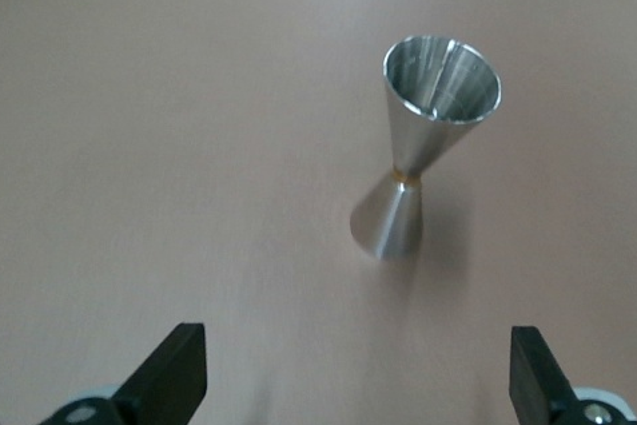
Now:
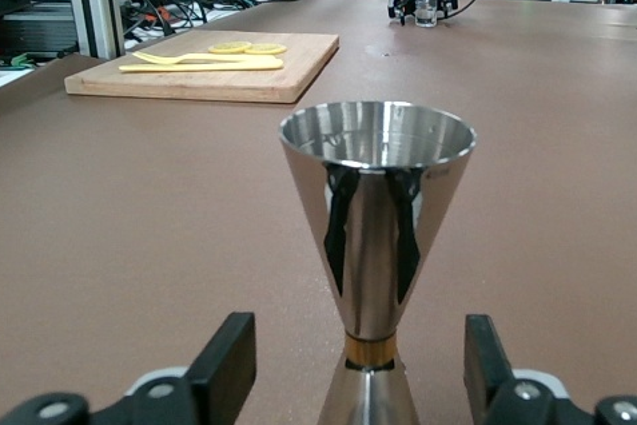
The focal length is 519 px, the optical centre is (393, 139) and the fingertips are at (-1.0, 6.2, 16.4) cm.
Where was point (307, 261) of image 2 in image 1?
[356, 66]
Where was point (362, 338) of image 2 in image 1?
[402, 170]
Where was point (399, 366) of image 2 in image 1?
[420, 188]
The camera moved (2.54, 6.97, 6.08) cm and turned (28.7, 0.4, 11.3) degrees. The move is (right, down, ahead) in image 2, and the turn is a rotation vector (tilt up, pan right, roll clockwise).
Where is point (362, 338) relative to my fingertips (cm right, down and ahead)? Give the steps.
Same point in image 1: (402, 170)
Lens distortion: small
With the camera's turn undone = (402, 170) rotated by (-28.7, -0.4, -11.3) degrees = (436, 460)
Parallax in y = 460 - 338 = 122 px
Pixels from centre = 460 - 139 = 321 px
Depth = (focal length × move down - pixels from centre × move ahead) / parallax = (519 × 6.97 - 321 × 6.08) / 122 = (3617.43 - 1951.68) / 122 = 1665.75 / 122 = 13.7 cm
Right of the camera = (x - centre x) × depth / focal length = (362 - 393) × 13.7 / 519 = -0.8 cm
Down from the camera = (y - centre y) × depth / focal length = (338 - 139) × 13.7 / 519 = 5.3 cm
From the fingertips = (right, down, depth) - fingertips = (-0.8, 5.3, 13.7) - (-1.0, 6.2, 16.4) = (0.2, -0.9, -2.7) cm
Between the fingers? maybe
